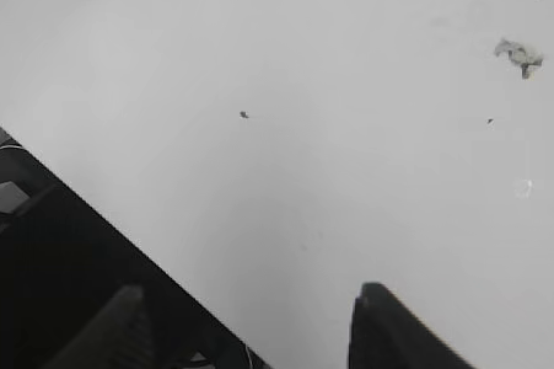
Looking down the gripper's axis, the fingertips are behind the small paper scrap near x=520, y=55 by 20.0 cm.
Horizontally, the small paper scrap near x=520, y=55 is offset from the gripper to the right.
